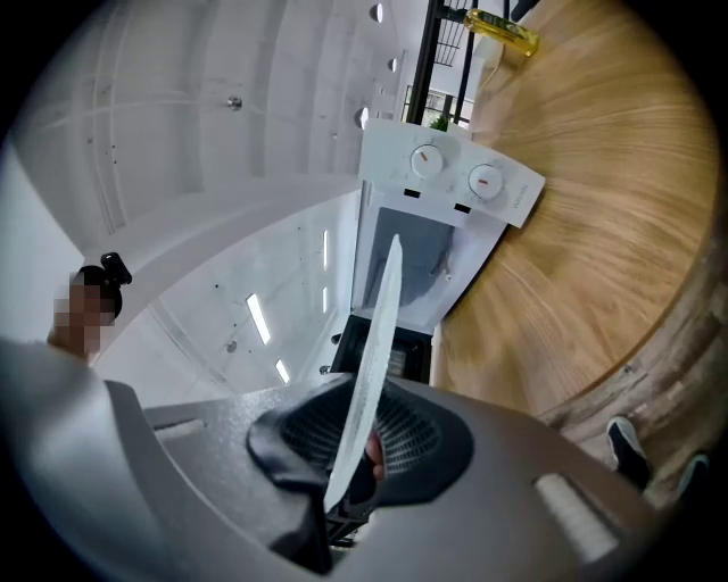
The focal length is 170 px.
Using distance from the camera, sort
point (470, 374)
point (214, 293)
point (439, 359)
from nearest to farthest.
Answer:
point (470, 374) → point (439, 359) → point (214, 293)

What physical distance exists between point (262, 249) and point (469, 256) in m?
3.88

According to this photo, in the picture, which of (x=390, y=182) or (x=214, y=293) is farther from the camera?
(x=214, y=293)

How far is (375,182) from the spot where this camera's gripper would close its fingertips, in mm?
227

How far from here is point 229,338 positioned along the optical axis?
2.84 metres

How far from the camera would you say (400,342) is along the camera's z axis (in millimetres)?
450

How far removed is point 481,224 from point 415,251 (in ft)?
1.21

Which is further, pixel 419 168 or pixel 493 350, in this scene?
pixel 493 350

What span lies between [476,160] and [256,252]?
12.638ft

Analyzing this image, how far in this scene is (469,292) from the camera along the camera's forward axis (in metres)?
0.35

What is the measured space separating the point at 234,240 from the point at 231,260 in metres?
1.85

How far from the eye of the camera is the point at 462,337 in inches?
12.97

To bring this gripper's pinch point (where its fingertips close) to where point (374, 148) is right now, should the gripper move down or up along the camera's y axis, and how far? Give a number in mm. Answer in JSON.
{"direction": "up", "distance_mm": 229}

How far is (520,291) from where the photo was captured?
0.20 meters

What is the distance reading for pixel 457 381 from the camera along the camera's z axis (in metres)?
0.29

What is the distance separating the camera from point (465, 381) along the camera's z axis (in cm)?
26.4

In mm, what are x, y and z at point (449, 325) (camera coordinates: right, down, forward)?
(216, 92, 404)

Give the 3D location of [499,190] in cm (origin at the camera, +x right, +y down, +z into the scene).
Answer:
(17.4, -12.8, 16.8)

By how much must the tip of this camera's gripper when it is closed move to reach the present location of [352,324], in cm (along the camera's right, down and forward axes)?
(-2.7, 4.1, 35.0)

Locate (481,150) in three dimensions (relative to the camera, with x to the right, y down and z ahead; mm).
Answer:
(137, -164, 144)

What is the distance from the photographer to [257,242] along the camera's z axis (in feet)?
10.19

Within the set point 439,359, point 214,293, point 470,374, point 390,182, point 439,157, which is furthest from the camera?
point 214,293

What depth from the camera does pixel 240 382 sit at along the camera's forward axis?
10.592 ft

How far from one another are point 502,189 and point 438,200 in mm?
92

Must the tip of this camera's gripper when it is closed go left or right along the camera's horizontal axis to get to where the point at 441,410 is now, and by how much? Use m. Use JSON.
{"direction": "right", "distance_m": 0.040}

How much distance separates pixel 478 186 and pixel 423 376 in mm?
409
